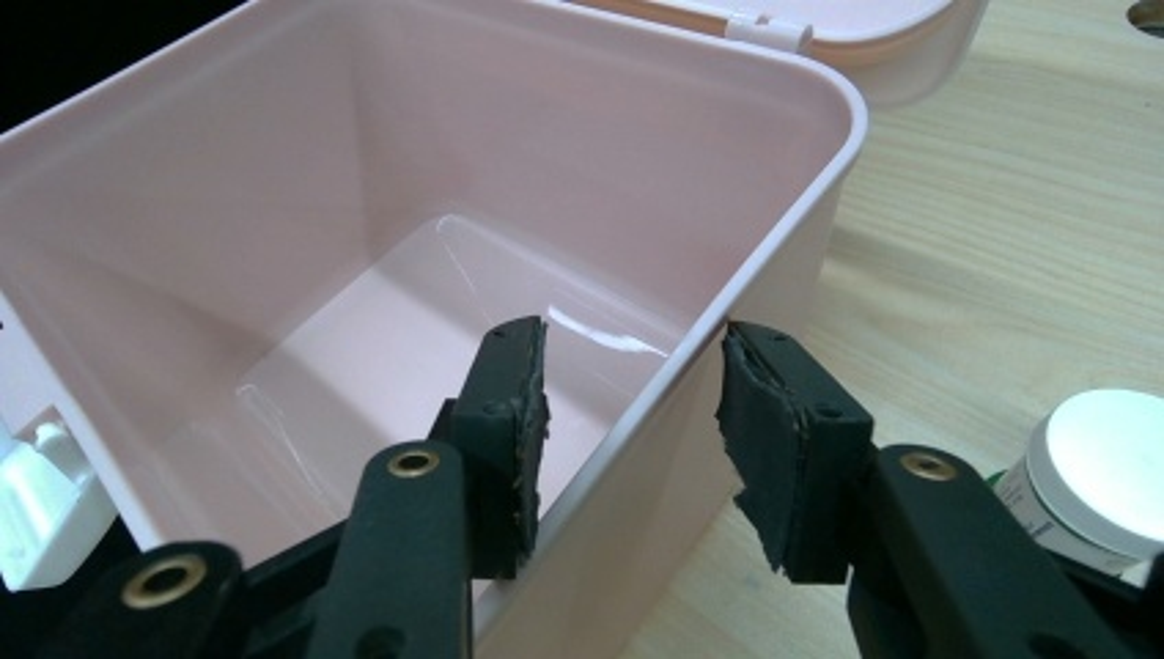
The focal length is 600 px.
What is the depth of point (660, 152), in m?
0.192
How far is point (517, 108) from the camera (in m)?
0.225
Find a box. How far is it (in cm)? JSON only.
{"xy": [377, 174], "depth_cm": 27.9}
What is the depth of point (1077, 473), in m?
0.144
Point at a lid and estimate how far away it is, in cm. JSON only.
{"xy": [1096, 443], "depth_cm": 14.7}
